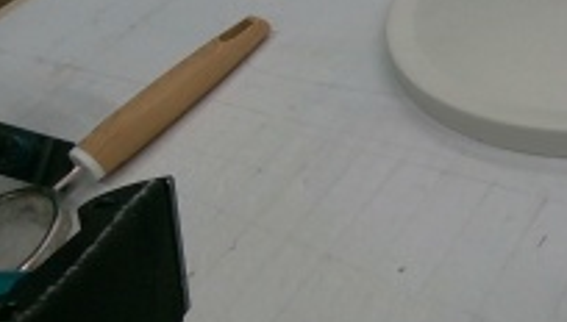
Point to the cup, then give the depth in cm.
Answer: not in the image
What depth does the camera see the strainer at pixel (165, 98) at in cm?
Answer: around 30.4 centimetres
